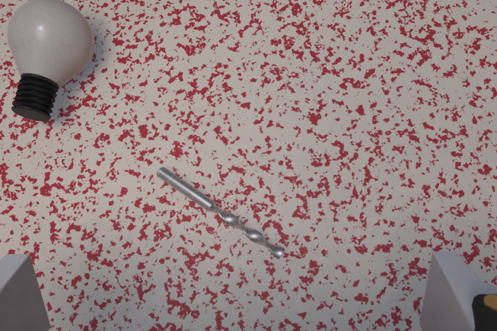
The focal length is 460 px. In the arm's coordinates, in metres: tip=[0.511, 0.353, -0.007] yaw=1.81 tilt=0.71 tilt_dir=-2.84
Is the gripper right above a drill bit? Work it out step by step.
Drill bit: pixel (214, 208)
Spot straight below the gripper: (254, 293)
Offset right in the image ≈ -0.015 m
Offset up in the image ≈ 0.032 m
Image right, in the arm's axes = (cos(yaw), sin(yaw)) = (cos(1.81), sin(1.81)) = (-0.237, 0.972)
Image up, in the arm's axes = (-sin(yaw), cos(yaw)) = (-0.972, -0.237)
Move = offset right × image right + offset up × image up = -0.015 × (-0.237, 0.972) + 0.032 × (-0.972, -0.237) = (-0.028, -0.022) m
New position = tip + move = (0.511, 0.353) + (-0.028, -0.022) = (0.483, 0.331) m
Length of the move = √((-0.028)² + (-0.022)²) = 0.036 m
Lined up (within 0.02 m)? 0.036 ≥ 0.02, so no
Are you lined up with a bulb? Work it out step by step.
Bulb: pixel (46, 52)
Spot straight below the gripper: (254, 293)
Offset right in the image ≈ -0.074 m
Offset up in the image ≈ 0.087 m
Image right, in the arm's axes = (cos(yaw), sin(yaw)) = (cos(1.81), sin(1.81)) = (-0.237, 0.972)
Image up, in the arm's axes = (-sin(yaw), cos(yaw)) = (-0.972, -0.237)
Move = offset right × image right + offset up × image up = -0.074 × (-0.237, 0.972) + 0.087 × (-0.972, -0.237) = (-0.067, -0.093) m
New position = tip + move = (0.511, 0.353) + (-0.067, -0.093) = (0.444, 0.260) m
Length of the move = √((-0.067)² + (-0.093)²) = 0.115 m
Lined up (within 0.02 m)? 0.115 ≥ 0.02, so no
